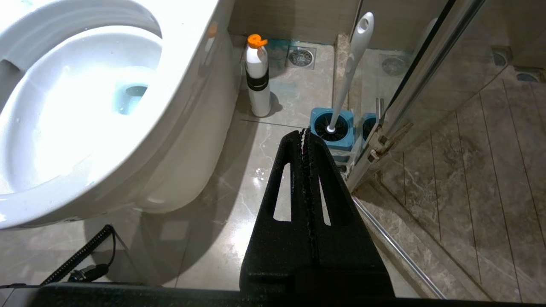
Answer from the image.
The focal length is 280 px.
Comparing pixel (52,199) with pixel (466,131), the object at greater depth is pixel (466,131).
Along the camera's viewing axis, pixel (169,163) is 53.3 cm out.
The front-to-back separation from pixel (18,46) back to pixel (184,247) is 22.0 cm.
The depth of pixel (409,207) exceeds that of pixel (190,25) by 24.7 cm.
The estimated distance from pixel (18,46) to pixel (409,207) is 88.5 cm.
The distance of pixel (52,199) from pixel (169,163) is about 22.3 cm.
